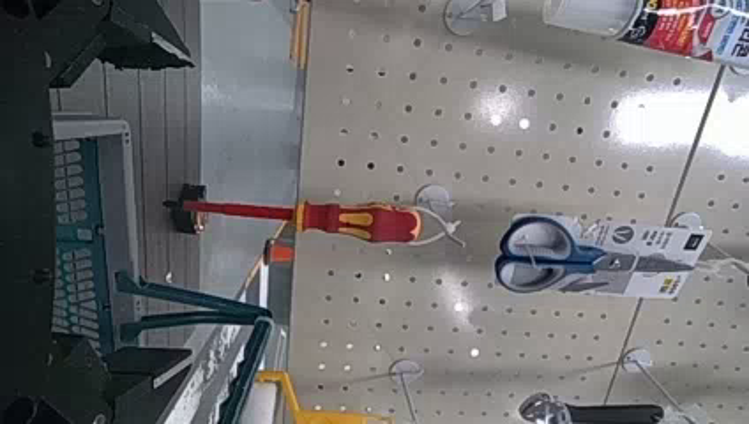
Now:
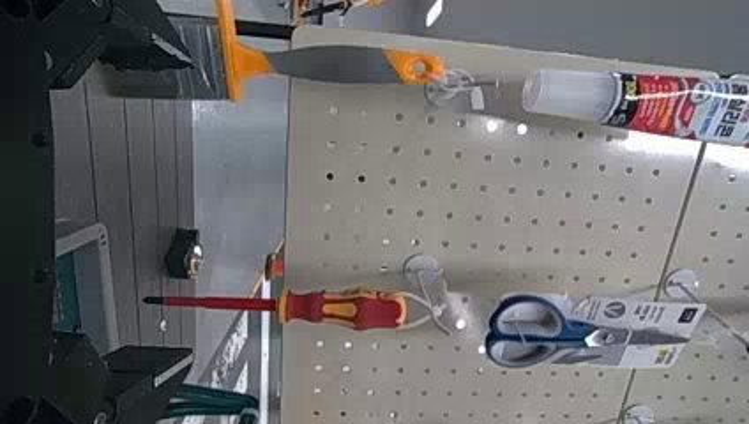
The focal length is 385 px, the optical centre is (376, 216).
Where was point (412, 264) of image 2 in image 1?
[424, 193]
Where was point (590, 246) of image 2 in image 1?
[599, 184]
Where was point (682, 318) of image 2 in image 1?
[688, 245]
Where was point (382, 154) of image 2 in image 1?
[399, 81]
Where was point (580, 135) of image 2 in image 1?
[594, 70]
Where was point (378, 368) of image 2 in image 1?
[386, 300]
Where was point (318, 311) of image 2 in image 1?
[335, 222]
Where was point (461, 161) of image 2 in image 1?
[476, 91]
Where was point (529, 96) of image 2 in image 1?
[549, 9]
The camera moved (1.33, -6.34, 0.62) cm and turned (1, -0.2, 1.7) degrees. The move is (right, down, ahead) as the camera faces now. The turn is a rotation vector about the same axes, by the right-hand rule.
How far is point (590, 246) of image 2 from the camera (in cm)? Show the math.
Match in image 1: (599, 184)
Lens distortion: small
Corrected for the turn = (599, 184) rotated by (-1, 0.2, -1.7) degrees = (600, 184)
Disparity in y = 184 - 246 = -62 px
Pixels from centre = 184 - 216 = -32 px
Depth = (focal length * move down - pixels from centre * move ahead) / disparity = (385 * (-6.34) - (-32) * 0.62) / (-62) = (-2440.9 - (-19.84)) / (-62) = -2421.06 / (-62) = 39.0 cm
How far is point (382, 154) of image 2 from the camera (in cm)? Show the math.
Match in image 1: (399, 81)
Lens distortion: small
Corrected for the turn = (399, 81) rotated by (-1, 0.2, -1.7) degrees = (396, 88)
Disparity in y = 88 - 154 = -66 px
Pixels from centre = 88 - 216 = -128 px
Depth = (focal length * move down - pixels from centre * move ahead) / disparity = (385 * (-6.34) - (-128) * 0.62) / (-66) = (-2440.9 - (-79.36)) / (-66) = -2361.54 / (-66) = 35.8 cm
